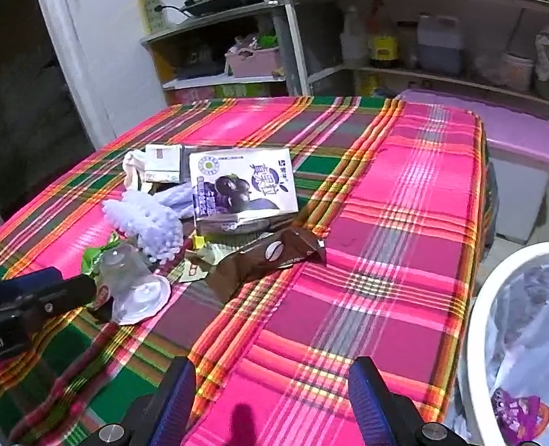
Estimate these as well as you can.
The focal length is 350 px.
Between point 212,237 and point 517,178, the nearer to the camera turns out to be point 212,237.
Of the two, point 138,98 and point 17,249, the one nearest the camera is point 17,249.
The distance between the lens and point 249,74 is 45.8 inches.
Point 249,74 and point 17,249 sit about 39.9 inches from each other.
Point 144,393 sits 6.5 inches from the camera.
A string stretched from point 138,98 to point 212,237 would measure 55.6 inches.
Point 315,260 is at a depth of 8.9 inches.
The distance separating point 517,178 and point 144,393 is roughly 37.4 inches.
